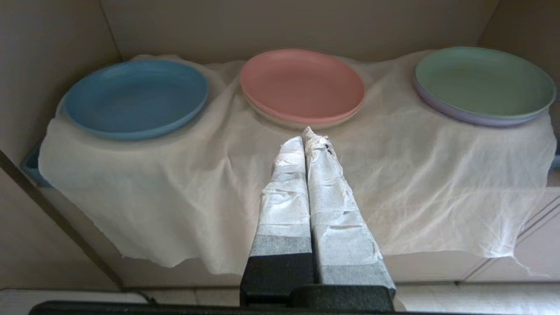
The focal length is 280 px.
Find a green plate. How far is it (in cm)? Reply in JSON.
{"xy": [483, 82], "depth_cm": 47.6}
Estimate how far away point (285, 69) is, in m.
0.48
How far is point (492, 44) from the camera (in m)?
0.58
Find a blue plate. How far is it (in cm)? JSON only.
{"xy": [136, 97], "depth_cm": 43.8}
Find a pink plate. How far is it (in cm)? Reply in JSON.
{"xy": [303, 84], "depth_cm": 46.3}
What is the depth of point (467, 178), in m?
0.42
